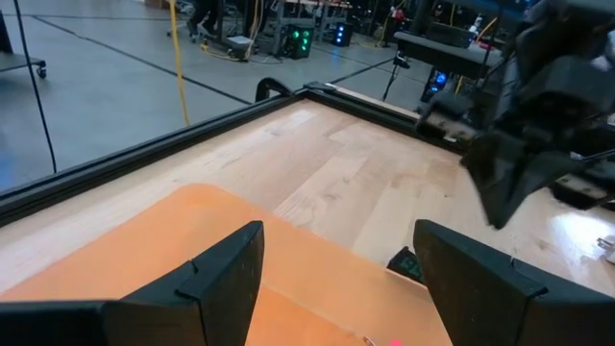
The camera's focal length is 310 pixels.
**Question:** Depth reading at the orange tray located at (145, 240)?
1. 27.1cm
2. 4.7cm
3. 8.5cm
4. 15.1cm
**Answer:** 1.

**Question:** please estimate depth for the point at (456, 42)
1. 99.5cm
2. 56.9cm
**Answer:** 1.

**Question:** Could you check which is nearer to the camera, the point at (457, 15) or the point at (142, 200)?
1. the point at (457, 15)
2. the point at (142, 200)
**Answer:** 2.

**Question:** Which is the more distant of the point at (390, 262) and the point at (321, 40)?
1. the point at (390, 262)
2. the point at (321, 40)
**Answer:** 2.

